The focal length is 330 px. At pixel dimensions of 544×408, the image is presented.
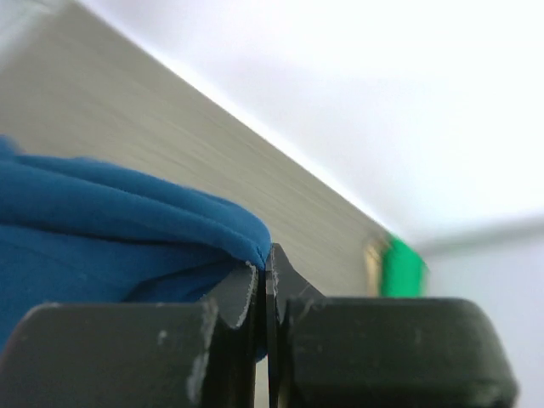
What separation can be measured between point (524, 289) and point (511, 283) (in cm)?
3.2

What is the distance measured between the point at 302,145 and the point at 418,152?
26.4cm

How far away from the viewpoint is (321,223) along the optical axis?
0.826m

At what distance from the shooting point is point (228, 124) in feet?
2.377

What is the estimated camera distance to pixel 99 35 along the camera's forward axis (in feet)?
1.944

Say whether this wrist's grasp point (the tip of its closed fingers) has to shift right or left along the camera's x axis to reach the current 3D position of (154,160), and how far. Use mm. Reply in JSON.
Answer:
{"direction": "left", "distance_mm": 207}

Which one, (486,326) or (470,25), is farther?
(470,25)

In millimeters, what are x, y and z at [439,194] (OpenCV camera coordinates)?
(428, -30, 849)

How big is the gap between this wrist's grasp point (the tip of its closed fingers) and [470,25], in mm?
548

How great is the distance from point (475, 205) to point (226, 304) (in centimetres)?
94.3

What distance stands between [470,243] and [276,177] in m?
0.652

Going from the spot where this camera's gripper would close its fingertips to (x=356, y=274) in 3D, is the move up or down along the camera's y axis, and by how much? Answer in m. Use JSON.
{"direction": "down", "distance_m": 0.159}

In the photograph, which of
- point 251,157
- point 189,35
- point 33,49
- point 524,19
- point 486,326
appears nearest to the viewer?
point 486,326

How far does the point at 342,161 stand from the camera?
0.823 meters

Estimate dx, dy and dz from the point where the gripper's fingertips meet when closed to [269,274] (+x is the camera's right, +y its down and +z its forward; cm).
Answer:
(0.2, 0.3, -4.8)

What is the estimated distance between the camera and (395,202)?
36.09 inches

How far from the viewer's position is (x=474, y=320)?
0.033 meters

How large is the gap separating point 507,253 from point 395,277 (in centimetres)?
34.4

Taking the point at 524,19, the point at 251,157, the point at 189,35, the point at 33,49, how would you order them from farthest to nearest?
the point at 251,157
the point at 189,35
the point at 33,49
the point at 524,19

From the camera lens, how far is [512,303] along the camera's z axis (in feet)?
2.793

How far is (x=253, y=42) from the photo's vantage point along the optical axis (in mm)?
600

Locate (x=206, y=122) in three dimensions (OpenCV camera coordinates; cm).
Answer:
(-13.8, -17.1, 68.8)

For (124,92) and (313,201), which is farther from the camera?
(313,201)

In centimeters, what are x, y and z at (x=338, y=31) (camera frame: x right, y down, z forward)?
(11.0, -29.1, 55.1)

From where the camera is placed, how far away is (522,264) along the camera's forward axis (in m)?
0.877

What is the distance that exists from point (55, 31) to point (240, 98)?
1.118 feet

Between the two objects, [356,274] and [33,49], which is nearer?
[33,49]
